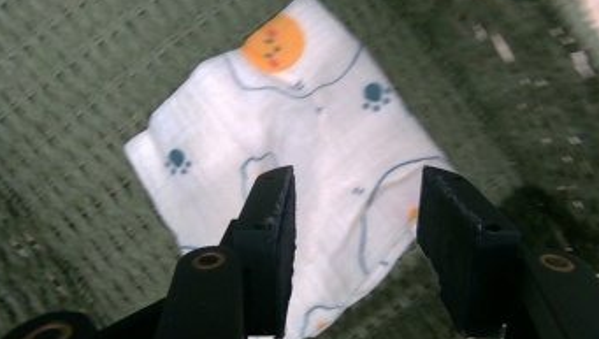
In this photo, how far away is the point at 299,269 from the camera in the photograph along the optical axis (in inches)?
7.99

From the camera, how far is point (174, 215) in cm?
21.6

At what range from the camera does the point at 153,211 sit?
235mm

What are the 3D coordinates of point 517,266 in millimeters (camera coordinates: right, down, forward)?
(41, 18, 69)

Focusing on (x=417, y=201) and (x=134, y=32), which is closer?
(x=417, y=201)

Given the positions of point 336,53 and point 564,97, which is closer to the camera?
point 564,97

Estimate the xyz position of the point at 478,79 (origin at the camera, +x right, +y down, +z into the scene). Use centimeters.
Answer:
(9.0, -4.5, 18.5)

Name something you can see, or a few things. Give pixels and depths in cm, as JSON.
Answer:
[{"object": "cloth", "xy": [304, 129], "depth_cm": 20.4}, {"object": "basket wall", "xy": [522, 76], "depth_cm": 14.4}]

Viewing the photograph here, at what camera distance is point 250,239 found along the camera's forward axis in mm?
74

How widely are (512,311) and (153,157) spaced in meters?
0.195

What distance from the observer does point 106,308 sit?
0.240 metres

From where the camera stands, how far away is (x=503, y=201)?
21.3cm

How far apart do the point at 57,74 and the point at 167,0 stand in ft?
0.262

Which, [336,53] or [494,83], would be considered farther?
[336,53]

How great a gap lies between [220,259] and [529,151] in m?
0.174

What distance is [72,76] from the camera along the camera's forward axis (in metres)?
0.236

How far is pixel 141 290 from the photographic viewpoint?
0.781ft

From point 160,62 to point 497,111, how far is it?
0.191 meters
